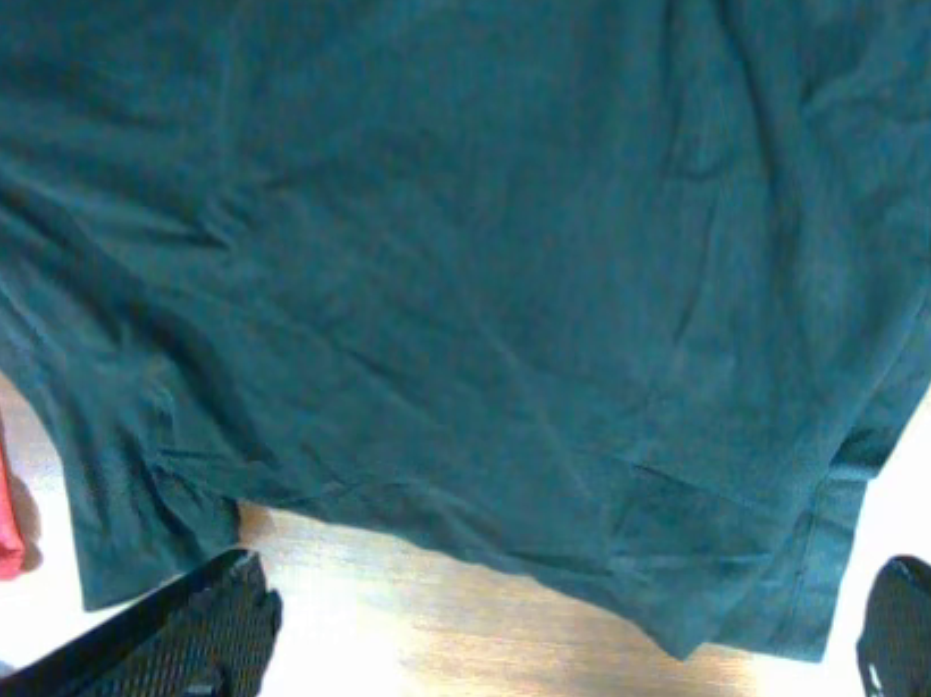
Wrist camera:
- the black garment at pixel (434, 223) horizontal side vs hand: Left
- jaw tips to the black garment at pixel (434, 223) forward along the gripper's pointing direction: 13.4 inches
